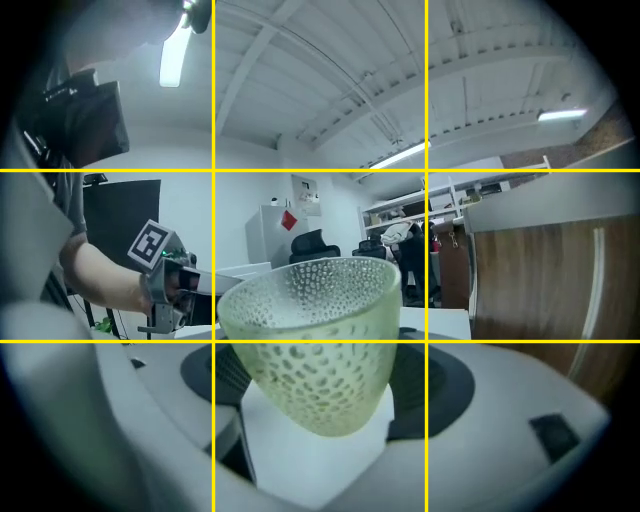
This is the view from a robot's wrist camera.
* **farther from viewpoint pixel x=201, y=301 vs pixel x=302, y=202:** pixel x=302, y=202
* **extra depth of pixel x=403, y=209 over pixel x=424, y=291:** 9.2 feet
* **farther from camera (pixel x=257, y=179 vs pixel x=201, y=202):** pixel x=257, y=179
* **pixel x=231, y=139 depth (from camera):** 5.1 feet
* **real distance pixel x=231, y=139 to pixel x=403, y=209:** 15.1 feet
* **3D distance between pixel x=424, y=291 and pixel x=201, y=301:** 6.0 feet
